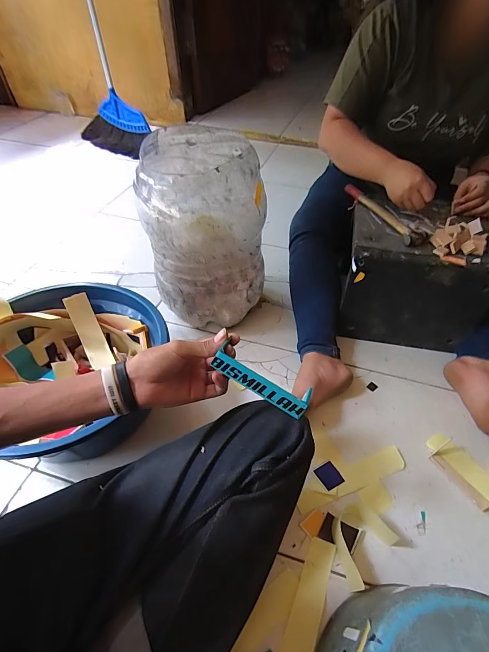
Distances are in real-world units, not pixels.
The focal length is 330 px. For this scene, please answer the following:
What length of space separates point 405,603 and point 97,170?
5.325ft

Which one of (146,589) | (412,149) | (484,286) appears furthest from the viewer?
(412,149)

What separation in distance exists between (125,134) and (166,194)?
3.864 feet

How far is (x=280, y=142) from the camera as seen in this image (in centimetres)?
156.3

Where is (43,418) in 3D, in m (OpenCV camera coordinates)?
(-0.212, 0.104, 0.354)

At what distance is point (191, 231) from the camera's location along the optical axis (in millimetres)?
611

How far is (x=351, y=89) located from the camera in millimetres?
793

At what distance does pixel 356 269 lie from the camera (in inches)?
25.29

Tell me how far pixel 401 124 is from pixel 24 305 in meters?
0.865

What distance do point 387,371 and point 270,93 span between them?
5.501 ft

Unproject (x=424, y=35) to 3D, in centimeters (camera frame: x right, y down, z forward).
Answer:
(34.9, -53.6, 72.8)

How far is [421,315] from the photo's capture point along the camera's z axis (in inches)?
26.33

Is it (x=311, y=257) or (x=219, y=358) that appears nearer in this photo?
(x=219, y=358)

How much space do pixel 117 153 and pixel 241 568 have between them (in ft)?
5.314

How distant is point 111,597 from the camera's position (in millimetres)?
321

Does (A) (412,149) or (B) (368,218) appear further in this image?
(A) (412,149)

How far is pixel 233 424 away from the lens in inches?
16.68

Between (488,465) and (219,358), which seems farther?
(488,465)

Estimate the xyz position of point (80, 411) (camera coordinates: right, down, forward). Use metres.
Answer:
(-0.178, 0.099, 0.362)

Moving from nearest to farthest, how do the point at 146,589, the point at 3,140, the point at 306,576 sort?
the point at 146,589
the point at 306,576
the point at 3,140

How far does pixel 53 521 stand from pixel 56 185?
138.1cm

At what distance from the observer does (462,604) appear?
0.894 feet

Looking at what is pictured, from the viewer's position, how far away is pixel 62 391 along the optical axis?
1.202ft
